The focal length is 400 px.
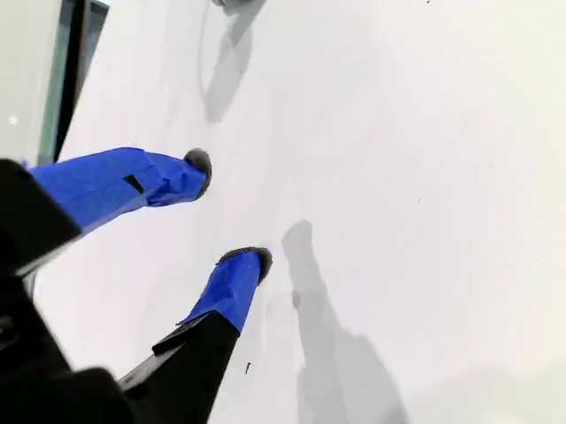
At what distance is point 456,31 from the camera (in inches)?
5.16

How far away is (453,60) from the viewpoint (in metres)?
0.130

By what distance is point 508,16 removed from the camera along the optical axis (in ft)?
0.392

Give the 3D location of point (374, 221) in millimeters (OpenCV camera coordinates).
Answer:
(33, 4, 147)

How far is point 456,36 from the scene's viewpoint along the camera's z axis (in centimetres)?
13.1

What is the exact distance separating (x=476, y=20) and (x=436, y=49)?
0.014 metres

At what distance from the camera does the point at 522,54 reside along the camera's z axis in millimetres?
116

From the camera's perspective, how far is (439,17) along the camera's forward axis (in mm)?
137

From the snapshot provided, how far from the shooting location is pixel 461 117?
12.7 cm

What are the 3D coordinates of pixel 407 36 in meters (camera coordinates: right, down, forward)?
(0.045, -0.064, 0.148)

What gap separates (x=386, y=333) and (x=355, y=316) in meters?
0.014

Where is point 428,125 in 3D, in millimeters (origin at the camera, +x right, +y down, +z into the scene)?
(48, -29, 135)

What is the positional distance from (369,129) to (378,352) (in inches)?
3.25

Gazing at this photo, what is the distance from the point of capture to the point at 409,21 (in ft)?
0.487

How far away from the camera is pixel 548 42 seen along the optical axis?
0.112 m

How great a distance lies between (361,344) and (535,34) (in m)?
0.112
